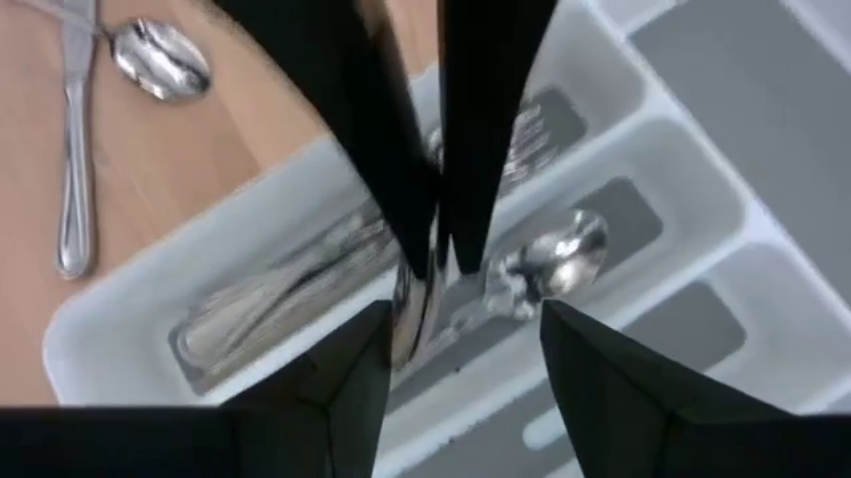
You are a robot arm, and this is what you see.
Query: Is the spoon @ [415, 316] to your left, gripper-wise?
Result: Yes.
Query: The spoon @ [415, 316] — depth (cm)? Just the number.
Result: 10
